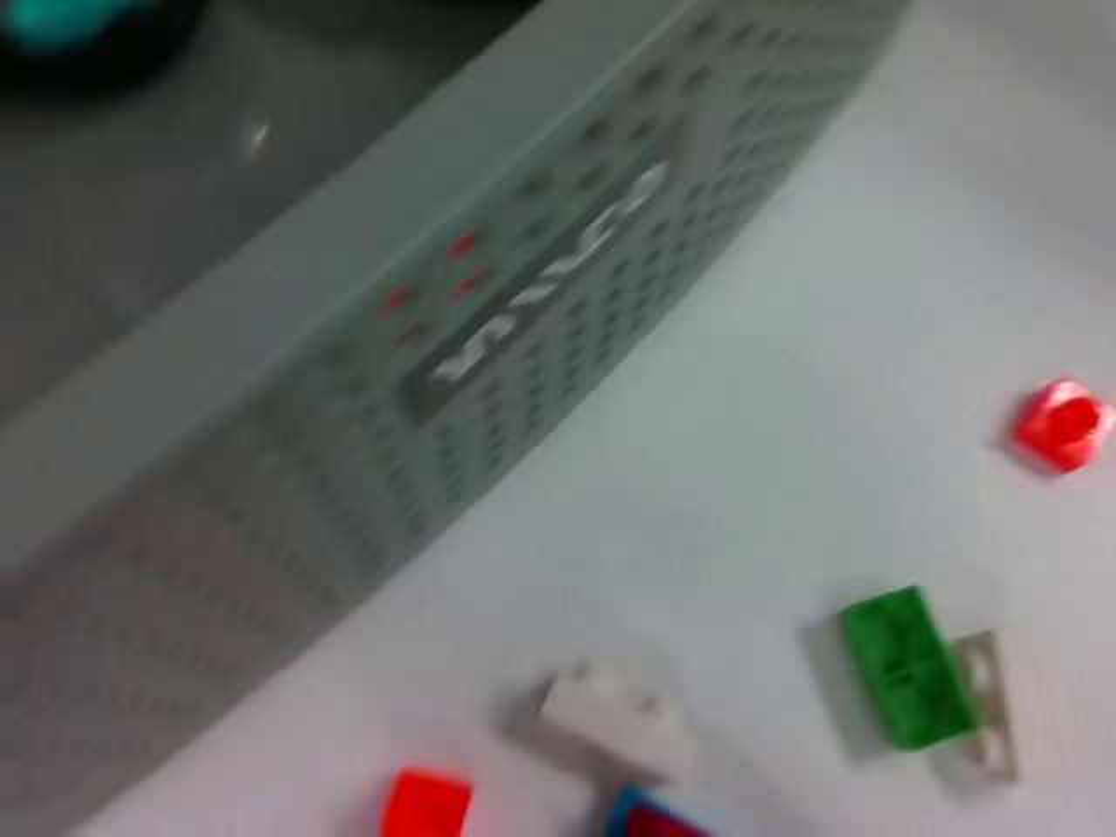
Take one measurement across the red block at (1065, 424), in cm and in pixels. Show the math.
True size ≈ 1.8 cm
Endpoints: (1042, 460), (1087, 393)
Size in pixels = sqrt((1087 - 1042)^2 + (460 - 393)^2) = 81 px
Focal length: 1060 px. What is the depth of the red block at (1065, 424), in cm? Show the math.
Distance from the camera = focal length * true size / size in pixels = 1060 * 1.8 / 81 = 23.6 cm
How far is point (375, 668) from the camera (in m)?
0.232
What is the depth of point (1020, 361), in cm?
25.9
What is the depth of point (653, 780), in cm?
22.7
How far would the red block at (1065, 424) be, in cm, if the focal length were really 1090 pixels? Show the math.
Distance from the camera = focal length * true size / size in pixels = 1090 * 1.8 / 81 = 24.2 cm
